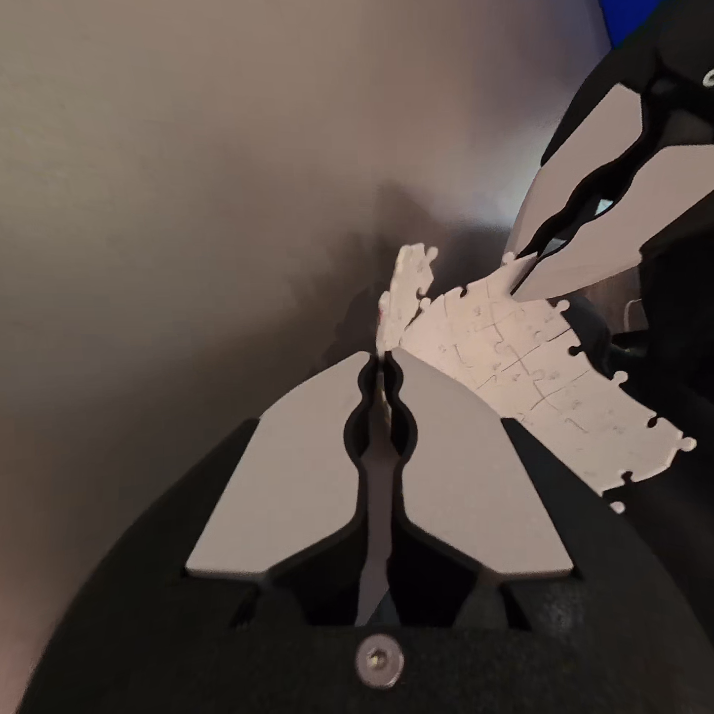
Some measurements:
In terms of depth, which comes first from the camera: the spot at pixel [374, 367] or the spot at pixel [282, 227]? The spot at pixel [374, 367].
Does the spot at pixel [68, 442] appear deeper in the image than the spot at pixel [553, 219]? No.
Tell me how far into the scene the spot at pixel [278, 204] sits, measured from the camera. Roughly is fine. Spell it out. Six inches.
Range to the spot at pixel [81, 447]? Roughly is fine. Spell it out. Five inches.
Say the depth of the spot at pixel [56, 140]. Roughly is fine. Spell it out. Five inches.
